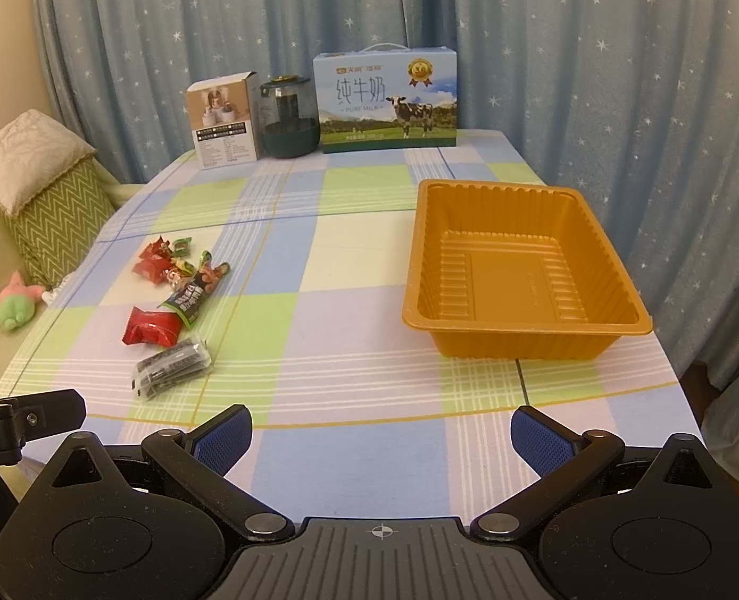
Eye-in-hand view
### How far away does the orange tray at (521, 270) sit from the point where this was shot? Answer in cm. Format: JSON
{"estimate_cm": 45.4}

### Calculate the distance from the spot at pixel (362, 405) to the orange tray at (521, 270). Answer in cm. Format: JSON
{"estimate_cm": 25.7}

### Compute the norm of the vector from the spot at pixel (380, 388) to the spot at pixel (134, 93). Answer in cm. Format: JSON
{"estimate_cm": 144.7}

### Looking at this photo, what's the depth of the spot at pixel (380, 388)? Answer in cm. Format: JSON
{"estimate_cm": 34.3}

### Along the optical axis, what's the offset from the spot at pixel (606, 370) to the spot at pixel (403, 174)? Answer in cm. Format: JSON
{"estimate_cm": 35.1}

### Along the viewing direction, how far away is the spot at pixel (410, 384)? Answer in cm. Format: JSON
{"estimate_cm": 34.3}

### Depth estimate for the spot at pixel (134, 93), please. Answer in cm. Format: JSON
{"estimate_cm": 113.6}

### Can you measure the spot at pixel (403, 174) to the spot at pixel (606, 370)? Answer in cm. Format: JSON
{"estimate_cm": 48.4}

